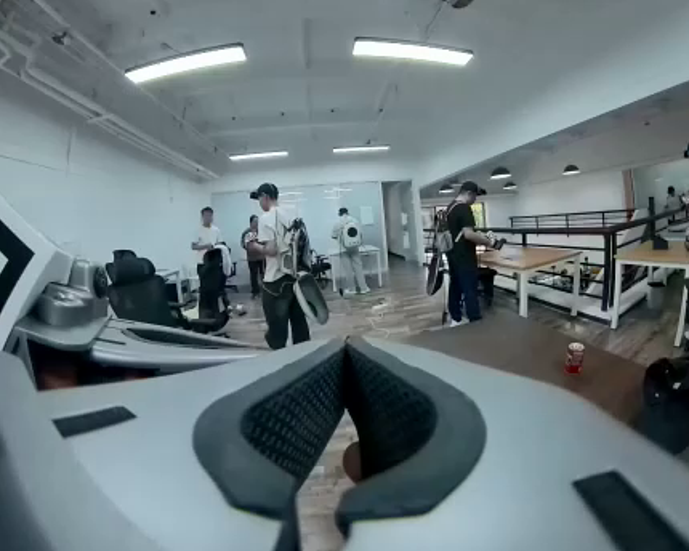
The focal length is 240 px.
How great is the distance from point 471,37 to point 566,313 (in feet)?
12.143

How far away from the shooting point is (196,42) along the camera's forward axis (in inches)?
68.62

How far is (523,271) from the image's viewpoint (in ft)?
6.315

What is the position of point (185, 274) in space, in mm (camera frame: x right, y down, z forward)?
(-3179, 106, 4418)

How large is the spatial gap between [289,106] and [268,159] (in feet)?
5.429

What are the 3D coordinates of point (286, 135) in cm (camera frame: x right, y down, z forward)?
(-140.2, -319.7, 487.9)

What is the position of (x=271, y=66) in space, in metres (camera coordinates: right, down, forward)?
(-1.074, -2.864, 2.496)

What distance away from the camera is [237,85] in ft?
9.177

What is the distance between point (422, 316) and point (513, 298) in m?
1.385

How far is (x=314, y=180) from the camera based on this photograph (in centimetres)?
534.4

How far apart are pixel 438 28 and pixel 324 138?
12.119 ft

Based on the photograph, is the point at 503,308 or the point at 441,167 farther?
the point at 441,167

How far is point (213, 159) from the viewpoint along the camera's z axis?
194.97 inches

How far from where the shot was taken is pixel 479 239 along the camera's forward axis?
7.168 ft

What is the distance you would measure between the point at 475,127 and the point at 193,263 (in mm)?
6080

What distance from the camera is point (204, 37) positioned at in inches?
66.96

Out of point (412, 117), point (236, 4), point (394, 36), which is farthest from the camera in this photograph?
point (412, 117)

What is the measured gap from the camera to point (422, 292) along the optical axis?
406.1 centimetres

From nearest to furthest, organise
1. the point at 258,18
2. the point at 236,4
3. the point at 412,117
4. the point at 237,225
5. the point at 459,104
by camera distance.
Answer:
1. the point at 236,4
2. the point at 258,18
3. the point at 459,104
4. the point at 412,117
5. the point at 237,225

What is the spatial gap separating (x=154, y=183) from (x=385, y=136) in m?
5.233

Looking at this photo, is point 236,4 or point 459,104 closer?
point 236,4

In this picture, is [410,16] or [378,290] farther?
[378,290]

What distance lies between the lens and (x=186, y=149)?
13.302 ft
